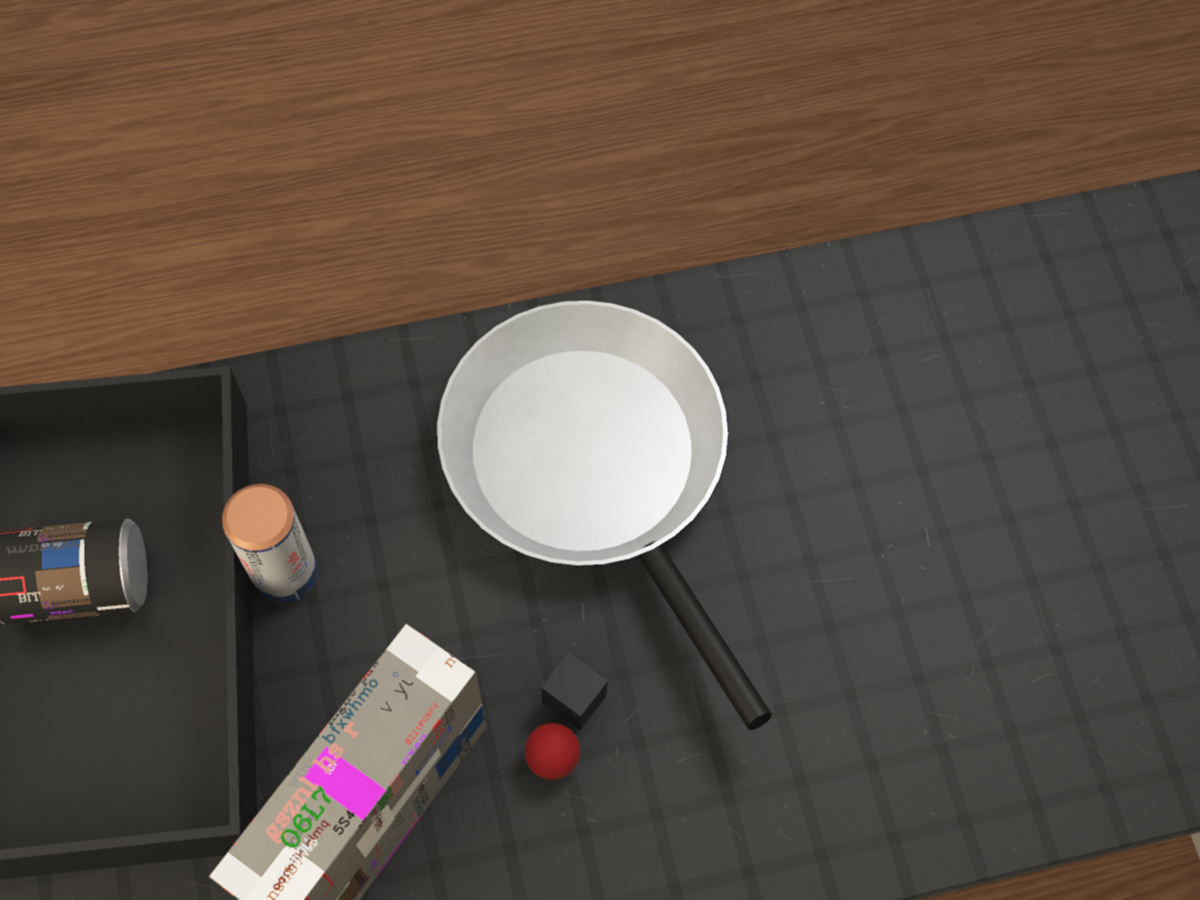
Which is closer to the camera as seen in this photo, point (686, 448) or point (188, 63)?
point (686, 448)

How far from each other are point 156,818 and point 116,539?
0.217m

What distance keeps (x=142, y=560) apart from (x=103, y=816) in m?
0.203

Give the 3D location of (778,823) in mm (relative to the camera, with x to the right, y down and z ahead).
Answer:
(138, 290, 1241)

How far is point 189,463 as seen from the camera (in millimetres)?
1350

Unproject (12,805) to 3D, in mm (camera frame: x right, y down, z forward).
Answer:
(-453, 274, 1233)

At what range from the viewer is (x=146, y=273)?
224.3 centimetres

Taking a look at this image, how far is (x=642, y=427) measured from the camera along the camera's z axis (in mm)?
1370

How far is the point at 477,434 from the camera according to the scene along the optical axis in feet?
4.476

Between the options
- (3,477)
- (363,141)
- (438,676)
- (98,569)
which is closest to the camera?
(438,676)

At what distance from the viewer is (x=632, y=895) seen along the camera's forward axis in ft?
3.992

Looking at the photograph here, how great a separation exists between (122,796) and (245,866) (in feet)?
0.721

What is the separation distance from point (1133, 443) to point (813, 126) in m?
1.103

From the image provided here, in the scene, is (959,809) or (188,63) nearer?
(959,809)

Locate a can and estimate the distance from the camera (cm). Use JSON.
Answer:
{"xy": [71, 571], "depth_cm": 123.4}

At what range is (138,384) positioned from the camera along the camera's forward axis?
130.4cm

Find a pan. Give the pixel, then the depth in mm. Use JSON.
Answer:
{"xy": [593, 450], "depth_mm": 1360}

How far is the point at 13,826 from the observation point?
4.023ft

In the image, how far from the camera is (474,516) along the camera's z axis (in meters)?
1.290
